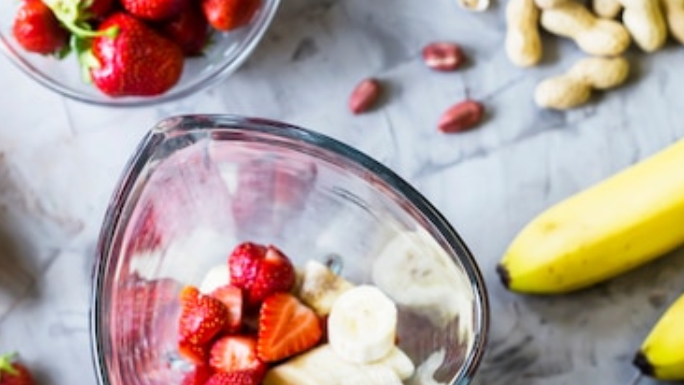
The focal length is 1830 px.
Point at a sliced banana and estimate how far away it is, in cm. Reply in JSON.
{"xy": [335, 382], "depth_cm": 71.7}
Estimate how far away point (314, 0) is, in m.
0.819
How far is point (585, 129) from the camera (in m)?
0.813
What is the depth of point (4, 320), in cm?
81.9
